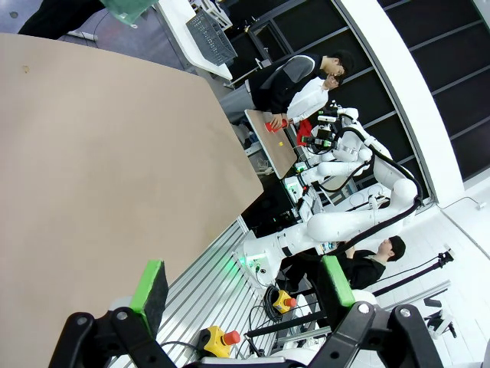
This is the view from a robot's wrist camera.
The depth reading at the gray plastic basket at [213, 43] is 1364 millimetres.
